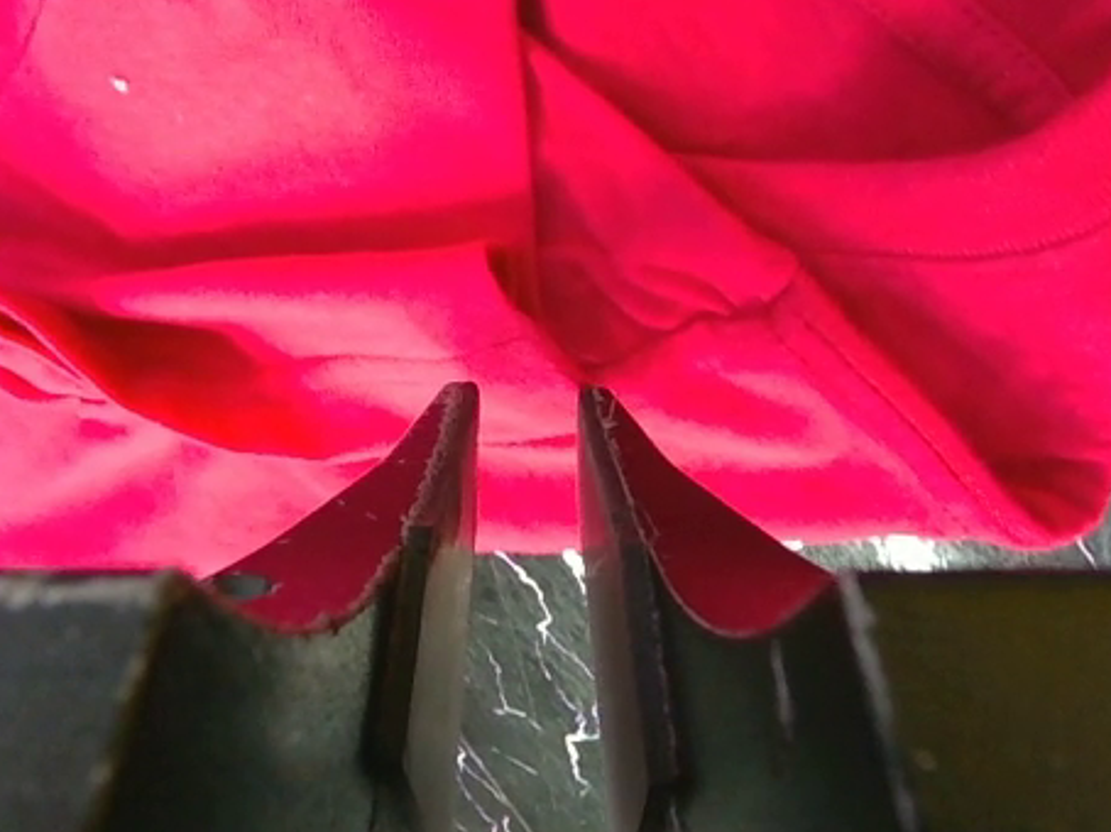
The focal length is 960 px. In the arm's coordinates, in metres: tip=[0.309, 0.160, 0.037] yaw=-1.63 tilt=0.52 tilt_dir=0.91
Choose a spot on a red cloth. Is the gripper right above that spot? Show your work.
Red cloth: at (272, 62)
Spot straight below the gripper: (553, 366)
Error right in the image ≈ -0.050 m
Error up in the image ≈ 0.043 m
Image right, in the arm's axes = (cos(yaw), sin(yaw)) = (cos(-1.63), sin(-1.63)) = (-0.059, -0.998)
Image up, in the arm's axes = (-sin(yaw), cos(yaw)) = (0.998, -0.059)
Move = error right · image right + error up · image up = -0.050 · (-0.059, -0.998) + 0.043 · (0.998, -0.059) = (0.046, 0.047) m
Goal = tip + move = (0.309, 0.160) + (0.046, 0.047) = (0.355, 0.207) m
Distance to move = √(0.046² + 0.047²) = 0.066 m
Lined up (within 0.02 m)? 0.066 ≥ 0.02, so no
